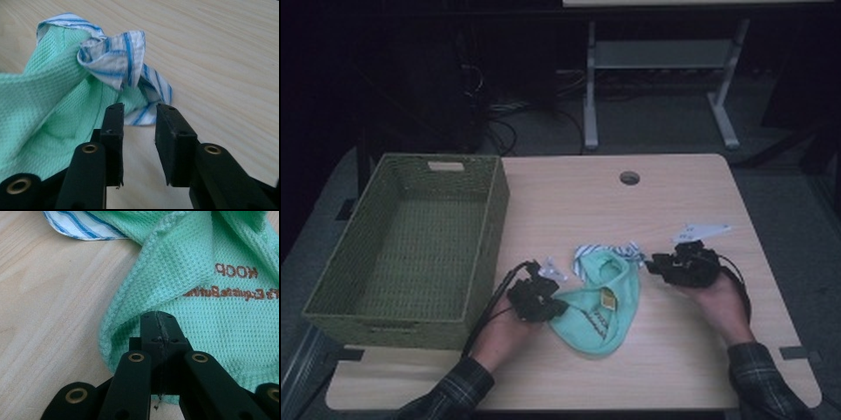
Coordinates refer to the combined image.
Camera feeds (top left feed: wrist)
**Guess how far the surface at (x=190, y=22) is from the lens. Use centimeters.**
About 21.8 cm.

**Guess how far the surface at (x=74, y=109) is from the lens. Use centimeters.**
About 14.0 cm.

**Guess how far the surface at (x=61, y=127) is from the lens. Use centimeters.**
About 13.5 cm.

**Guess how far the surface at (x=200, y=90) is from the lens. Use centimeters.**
About 16.9 cm.

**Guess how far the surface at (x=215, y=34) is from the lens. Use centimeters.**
About 20.8 cm.

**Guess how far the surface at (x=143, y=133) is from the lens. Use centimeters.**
About 14.8 cm.

